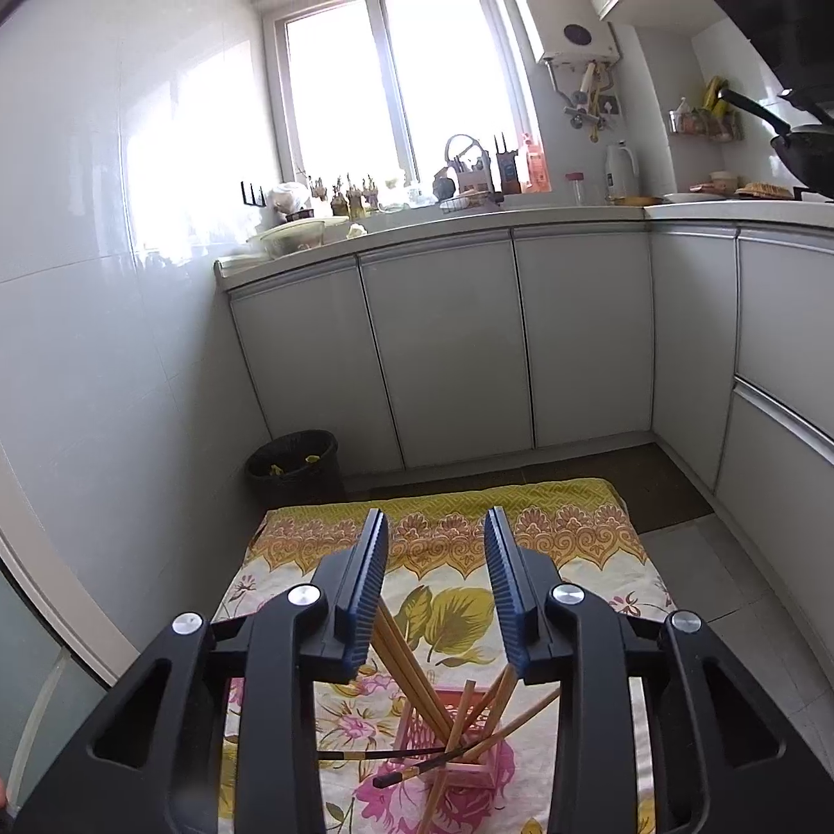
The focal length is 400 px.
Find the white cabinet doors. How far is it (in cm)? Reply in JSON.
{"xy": [451, 352], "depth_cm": 105.1}
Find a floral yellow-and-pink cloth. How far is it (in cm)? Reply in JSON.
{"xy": [444, 514], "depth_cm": 61.7}
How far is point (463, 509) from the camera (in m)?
0.621
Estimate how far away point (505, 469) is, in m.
1.218
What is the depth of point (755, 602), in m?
0.586
